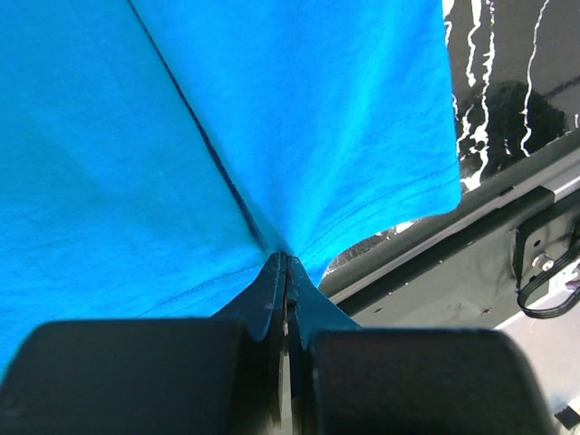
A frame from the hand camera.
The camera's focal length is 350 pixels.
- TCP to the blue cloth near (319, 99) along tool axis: 3.9 centimetres
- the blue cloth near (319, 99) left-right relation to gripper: Right
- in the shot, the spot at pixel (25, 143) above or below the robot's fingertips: Above
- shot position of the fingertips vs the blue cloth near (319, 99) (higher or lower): Lower
